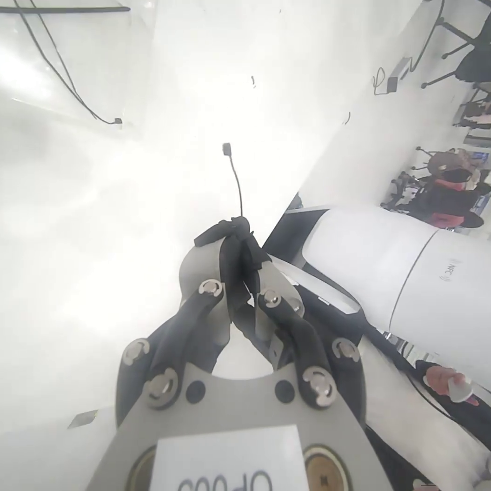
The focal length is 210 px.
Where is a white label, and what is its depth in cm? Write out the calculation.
Position in the image: (260, 459)
Edges: (155, 458), (302, 458)
Size in the image = 302 − 155 = 147 px
Real size ≈ 3.4 cm
Distance from the camera = focal length × real size / size in the image = 210 × 3.4 / 147 = 4.9 cm
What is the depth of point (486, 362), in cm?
27.0
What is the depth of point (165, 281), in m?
0.286
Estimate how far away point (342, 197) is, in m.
2.256
